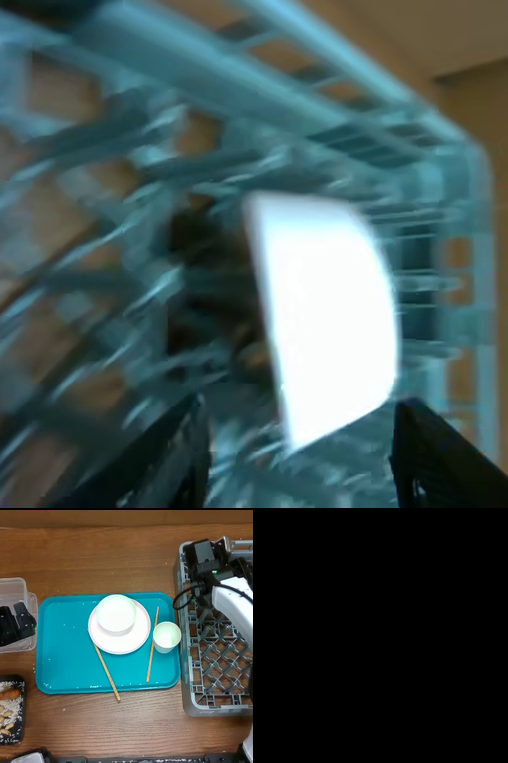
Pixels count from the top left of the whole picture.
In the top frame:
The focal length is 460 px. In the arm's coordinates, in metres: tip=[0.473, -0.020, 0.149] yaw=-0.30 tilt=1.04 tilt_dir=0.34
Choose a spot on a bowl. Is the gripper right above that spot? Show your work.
Bowl: at (324, 310)
Spot straight below the gripper: (9, 363)
Error right in the image ≈ 0.068 m
Error up in the image ≈ 0.022 m
Image right, in the arm's axes = (cos(yaw), sin(yaw)) = (cos(-0.30), sin(-0.30)) = (0.955, -0.296)
Image up, in the arm's axes = (-sin(yaw), cos(yaw)) = (0.296, 0.955)
Move = error right * image right + error up * image up = 0.068 * (0.955, -0.296) + 0.022 * (0.296, 0.955) = (0.071, 0.001) m
New position = tip + move = (0.473, -0.020) + (0.071, 0.001) = (0.544, -0.019) m
Distance to move = sqrt(0.071^2 + 0.001^2) = 0.071 m
Lined up (within 0.02 m)? 0.071 >= 0.02, so no
